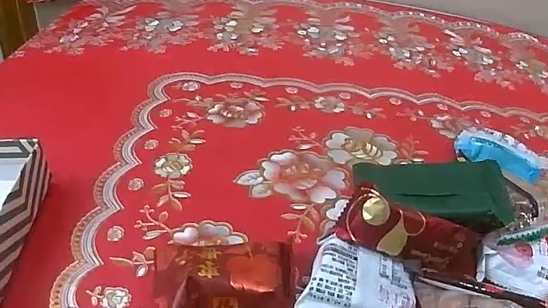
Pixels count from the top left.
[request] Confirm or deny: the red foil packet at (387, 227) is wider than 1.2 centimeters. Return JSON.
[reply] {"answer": true}
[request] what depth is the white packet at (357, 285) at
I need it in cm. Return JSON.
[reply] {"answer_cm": 20.0}
